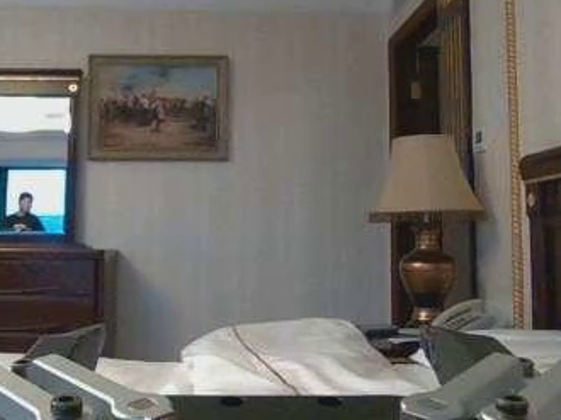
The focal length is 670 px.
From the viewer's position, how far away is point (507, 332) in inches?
69.66

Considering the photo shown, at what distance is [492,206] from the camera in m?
2.510

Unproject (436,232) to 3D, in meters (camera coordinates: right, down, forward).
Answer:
(0.578, 0.081, 2.548)

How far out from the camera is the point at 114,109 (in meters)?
3.700

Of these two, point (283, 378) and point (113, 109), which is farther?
point (113, 109)

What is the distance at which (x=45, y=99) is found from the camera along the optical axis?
142.69 inches

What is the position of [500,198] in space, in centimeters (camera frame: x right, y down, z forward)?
(78.4, -4.5, 244.2)

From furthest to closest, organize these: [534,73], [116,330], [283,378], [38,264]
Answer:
[116,330]
[38,264]
[534,73]
[283,378]

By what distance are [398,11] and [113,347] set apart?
2430mm

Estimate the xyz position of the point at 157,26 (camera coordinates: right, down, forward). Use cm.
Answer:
(-71.2, -106.0, 375.8)

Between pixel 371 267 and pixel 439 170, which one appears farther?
pixel 371 267

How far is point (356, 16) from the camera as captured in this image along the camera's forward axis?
390.3 cm

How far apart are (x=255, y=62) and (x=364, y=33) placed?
665mm

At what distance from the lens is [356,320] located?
12.428 feet

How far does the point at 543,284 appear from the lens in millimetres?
2031

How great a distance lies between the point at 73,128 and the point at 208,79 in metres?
0.809

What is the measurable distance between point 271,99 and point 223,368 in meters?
2.827

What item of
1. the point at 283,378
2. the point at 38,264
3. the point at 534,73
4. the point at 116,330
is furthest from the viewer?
the point at 116,330

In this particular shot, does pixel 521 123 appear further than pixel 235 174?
No

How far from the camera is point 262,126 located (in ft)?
12.477

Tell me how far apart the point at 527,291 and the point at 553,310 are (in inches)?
8.92

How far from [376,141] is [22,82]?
203.1 cm

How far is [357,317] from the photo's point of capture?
379.4 cm
